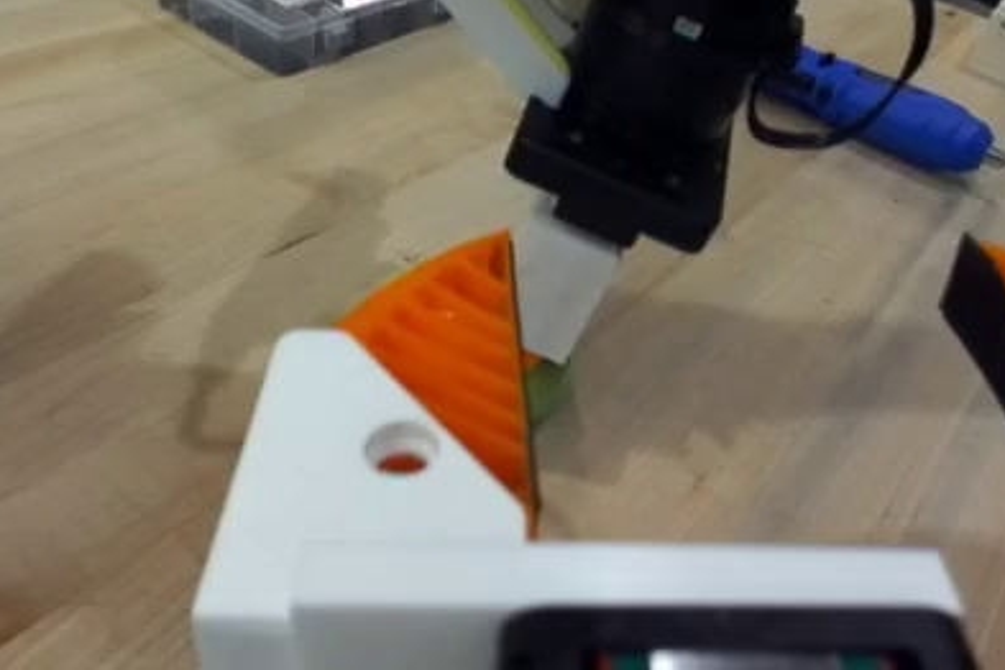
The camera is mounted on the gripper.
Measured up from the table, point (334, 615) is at 214 mm.
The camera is 278 mm above the table.
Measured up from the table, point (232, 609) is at 211 mm.
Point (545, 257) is 98 mm above the table.
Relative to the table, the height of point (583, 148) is 139 mm.
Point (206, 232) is 0 mm above the table.
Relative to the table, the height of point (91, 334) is 0 mm.
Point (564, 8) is 160 mm above the table.
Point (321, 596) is 215 mm above the table.
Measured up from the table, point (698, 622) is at 222 mm.
